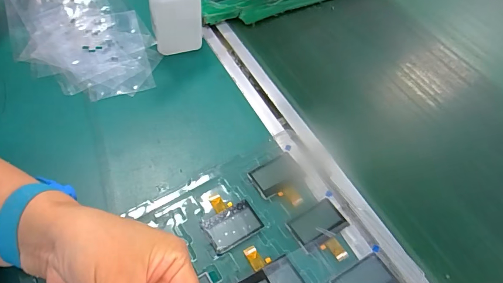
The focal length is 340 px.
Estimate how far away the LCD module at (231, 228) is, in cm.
29.0
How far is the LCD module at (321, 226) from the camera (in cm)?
28.2
